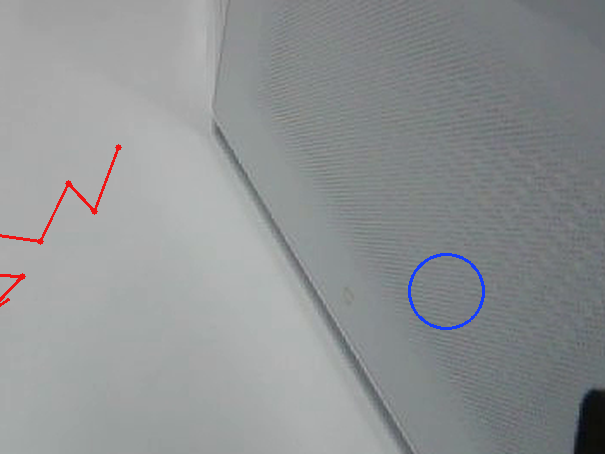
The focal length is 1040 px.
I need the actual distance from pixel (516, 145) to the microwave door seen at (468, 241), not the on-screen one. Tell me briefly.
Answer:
Roughly 0.037m.
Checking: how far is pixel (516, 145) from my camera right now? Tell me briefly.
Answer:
0.260m or so.
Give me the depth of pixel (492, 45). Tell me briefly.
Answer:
Somewhere near 0.261m.
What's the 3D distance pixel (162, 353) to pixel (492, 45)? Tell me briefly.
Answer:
Just about 0.153m.
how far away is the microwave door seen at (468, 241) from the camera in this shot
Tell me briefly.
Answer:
0.287m.
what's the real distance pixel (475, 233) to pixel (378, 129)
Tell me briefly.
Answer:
It's about 0.055m.
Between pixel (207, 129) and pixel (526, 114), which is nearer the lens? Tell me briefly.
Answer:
Pixel (526, 114), it seems.
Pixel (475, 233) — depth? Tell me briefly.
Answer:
The depth is 0.283m.
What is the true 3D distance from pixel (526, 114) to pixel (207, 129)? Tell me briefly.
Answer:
About 0.220m apart.
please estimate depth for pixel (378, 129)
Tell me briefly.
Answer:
Depth: 0.321m.
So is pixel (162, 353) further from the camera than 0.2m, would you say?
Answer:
yes
